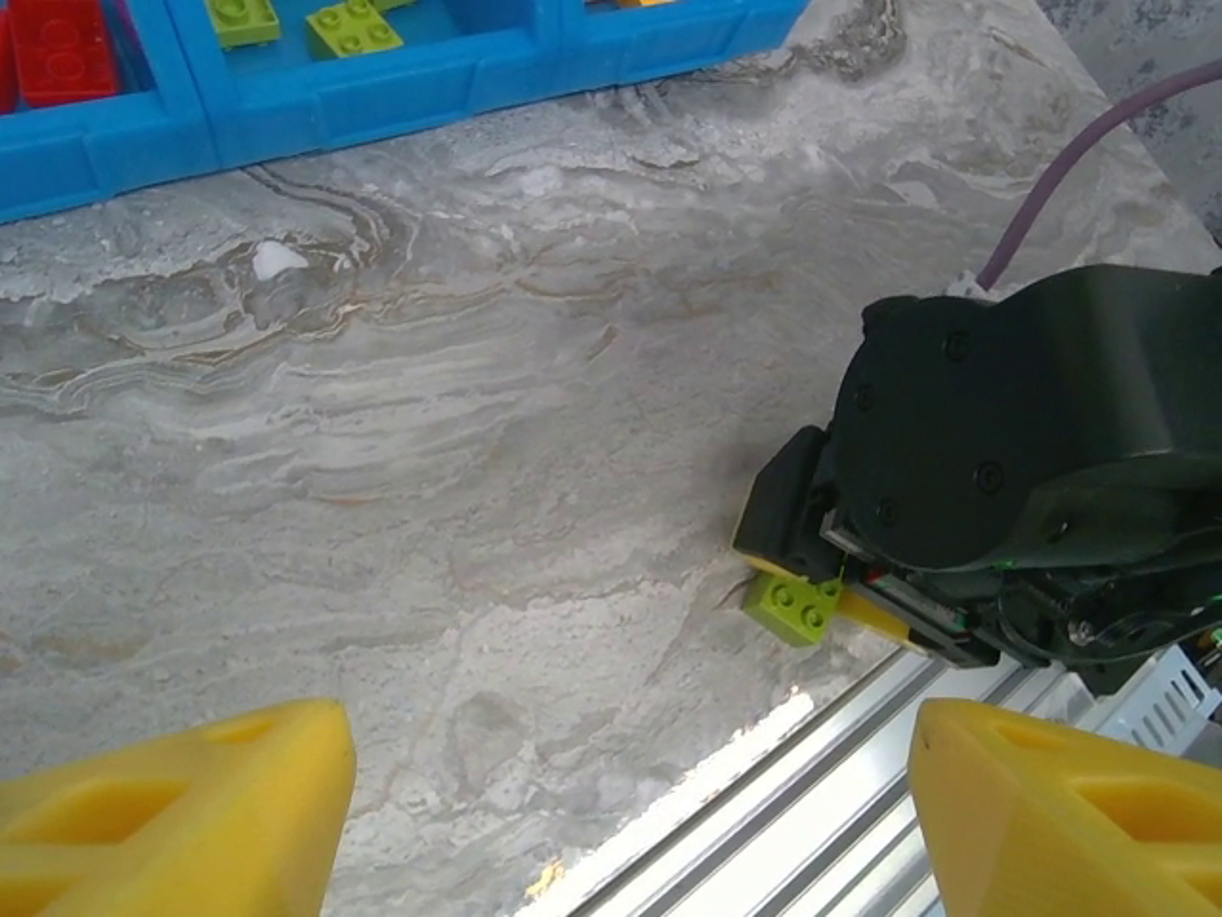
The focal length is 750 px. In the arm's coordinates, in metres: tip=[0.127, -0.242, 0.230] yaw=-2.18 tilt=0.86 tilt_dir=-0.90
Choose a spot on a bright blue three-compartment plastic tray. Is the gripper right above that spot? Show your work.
Bright blue three-compartment plastic tray: at (201, 109)
Spot straight below the gripper: (454, 745)
Gap right in the picture ≈ -0.117 m
Gap up in the picture ≈ 0.220 m
Picture right, in the arm's axes = (cos(yaw), sin(yaw)) = (cos(-2.18), sin(-2.18)) = (-0.572, -0.820)
Picture up, in the arm's axes = (-sin(yaw), cos(yaw)) = (0.820, -0.572)
Move = gap right × picture right + gap up × picture up = -0.117 × (-0.572, -0.820) + 0.220 × (0.820, -0.572) = (0.247, -0.030) m
New position = tip + move = (0.127, -0.242) + (0.247, -0.030) = (0.374, -0.272) m
Length of the move = √(0.247² + (-0.030)²) = 0.249 m
Lined up (within 0.02 m)? 0.249 ≥ 0.02, so no
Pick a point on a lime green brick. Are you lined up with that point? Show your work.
Lime green brick: at (346, 29)
Spot straight below the gripper: (454, 745)
Gap right in the picture ≈ -0.078 m
Gap up in the picture ≈ 0.307 m
Picture right, in the arm's axes = (cos(yaw), sin(yaw)) = (cos(-2.18), sin(-2.18)) = (-0.572, -0.820)
Picture up, in the arm's axes = (-sin(yaw), cos(yaw)) = (0.820, -0.572)
Move = gap right × picture right + gap up × picture up = -0.078 × (-0.572, -0.820) + 0.307 × (0.820, -0.572) = (0.296, -0.112) m
New position = tip + move = (0.127, -0.242) + (0.296, -0.112) = (0.423, -0.354) m
Length of the move = √(0.296² + (-0.112)²) = 0.316 m
Lined up (within 0.02 m)? 0.316 ≥ 0.02, so no
